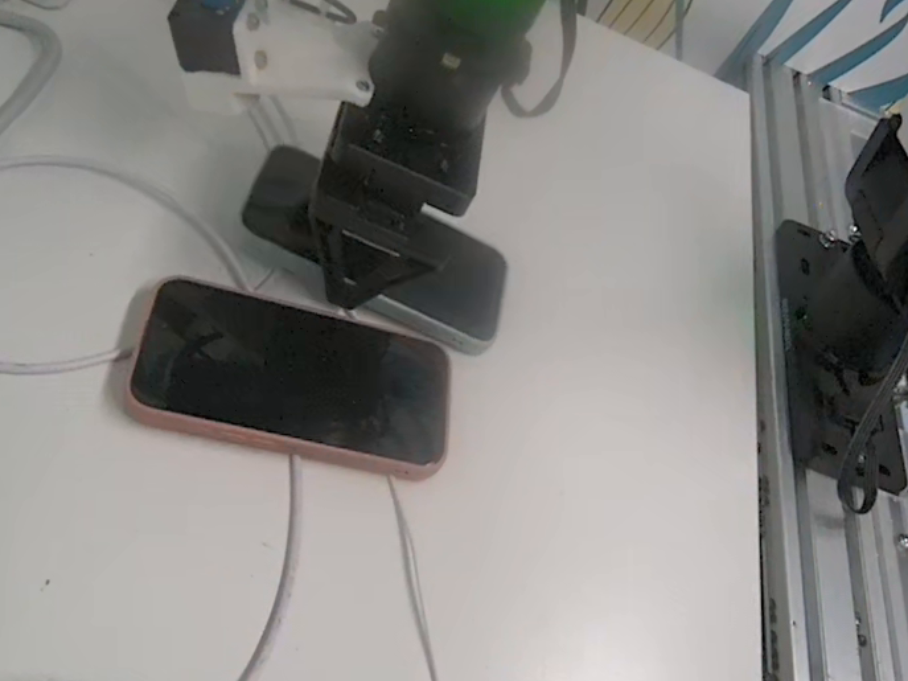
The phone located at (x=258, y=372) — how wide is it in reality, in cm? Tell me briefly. My estimate is 7.1 centimeters.
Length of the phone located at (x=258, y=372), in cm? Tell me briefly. 14.7 centimeters or so.
